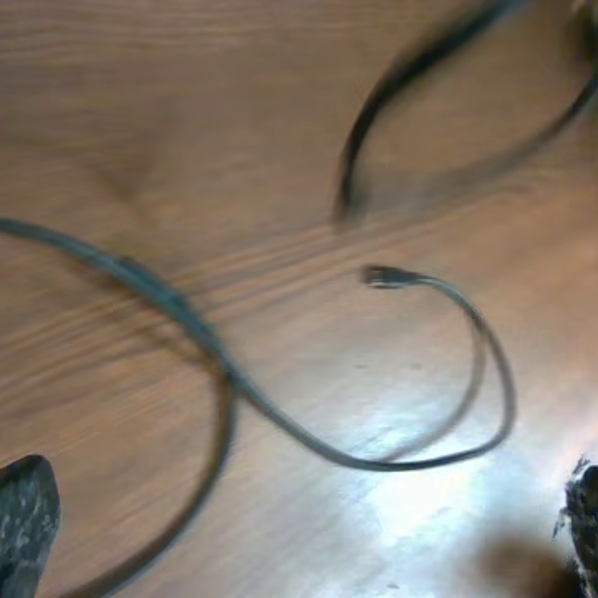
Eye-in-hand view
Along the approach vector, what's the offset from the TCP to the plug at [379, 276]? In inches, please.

Roughly 11.5 inches

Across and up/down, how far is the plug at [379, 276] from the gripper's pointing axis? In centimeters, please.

Right by 3.8 centimeters / down by 8.6 centimeters

